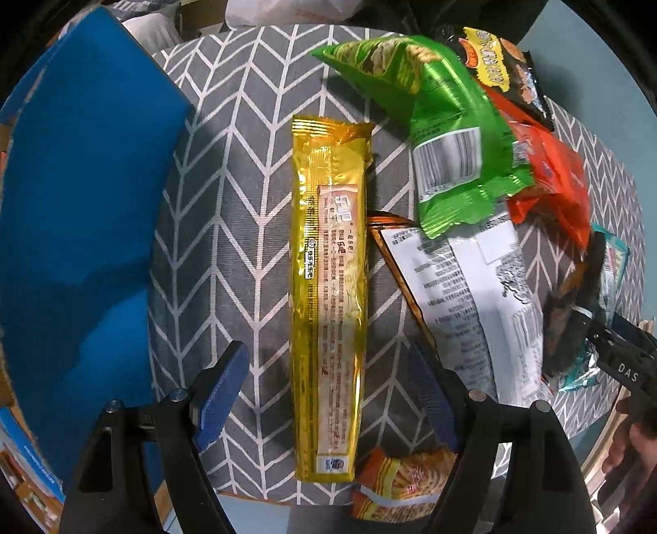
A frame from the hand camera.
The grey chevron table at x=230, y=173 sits 126 mm from the camera.
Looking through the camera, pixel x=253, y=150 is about 125 mm away.
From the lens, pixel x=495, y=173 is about 85 mm away.
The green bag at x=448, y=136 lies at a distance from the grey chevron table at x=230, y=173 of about 111 mm.
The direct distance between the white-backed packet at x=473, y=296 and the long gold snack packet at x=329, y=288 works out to 62 mm.
